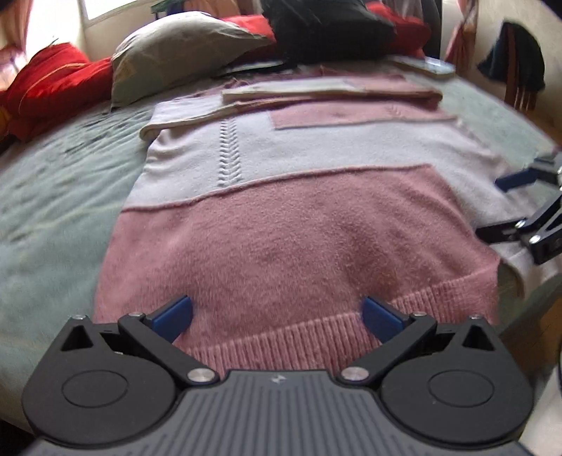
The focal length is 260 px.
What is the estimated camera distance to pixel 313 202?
19.6 cm

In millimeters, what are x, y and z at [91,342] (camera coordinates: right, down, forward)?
(-62, 35, 65)

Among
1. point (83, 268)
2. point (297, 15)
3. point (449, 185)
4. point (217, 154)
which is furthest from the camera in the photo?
point (297, 15)

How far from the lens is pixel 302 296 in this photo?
0.146m

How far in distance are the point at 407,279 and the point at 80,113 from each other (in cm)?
91.5

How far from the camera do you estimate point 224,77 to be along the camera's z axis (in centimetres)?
53.8

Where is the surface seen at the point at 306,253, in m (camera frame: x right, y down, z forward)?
(0.018, 0.010, 0.164)

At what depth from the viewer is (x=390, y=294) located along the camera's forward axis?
0.145 m

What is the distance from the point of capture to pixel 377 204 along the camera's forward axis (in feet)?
0.620

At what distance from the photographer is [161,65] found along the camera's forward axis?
50.8cm

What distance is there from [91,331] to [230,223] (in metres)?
0.126

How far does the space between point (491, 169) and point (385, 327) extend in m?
0.261

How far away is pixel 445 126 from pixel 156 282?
38.2cm

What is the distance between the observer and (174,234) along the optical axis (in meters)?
0.184

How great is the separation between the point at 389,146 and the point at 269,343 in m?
0.234

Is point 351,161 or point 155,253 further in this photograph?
point 351,161

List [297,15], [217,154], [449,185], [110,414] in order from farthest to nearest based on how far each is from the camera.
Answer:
[297,15] > [217,154] > [449,185] > [110,414]

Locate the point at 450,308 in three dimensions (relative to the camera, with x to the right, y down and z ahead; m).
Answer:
(0.108, 0.045, 0.135)

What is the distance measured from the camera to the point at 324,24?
46.5cm

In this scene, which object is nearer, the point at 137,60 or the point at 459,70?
the point at 137,60

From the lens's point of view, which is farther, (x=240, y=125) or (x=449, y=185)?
(x=240, y=125)

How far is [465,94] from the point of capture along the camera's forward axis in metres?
0.477

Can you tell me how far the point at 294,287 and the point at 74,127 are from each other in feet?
2.311
